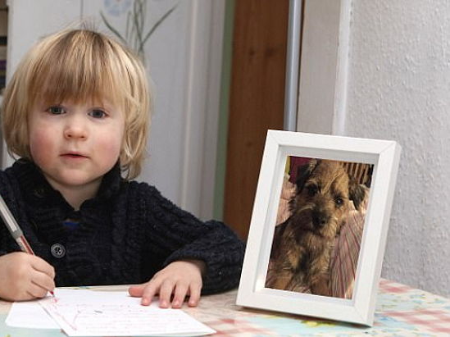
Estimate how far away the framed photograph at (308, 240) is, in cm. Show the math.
Opposite edges: (332, 135), (302, 315)
True size ≈ 22.1 cm
Apparent size = √((332 - 302)² + (315 - 135)²) = 182 px
Focal length ≈ 900 px
Depth = focal length · true size / apparent size = 900 · 22.1 / 182 = 109.3 cm
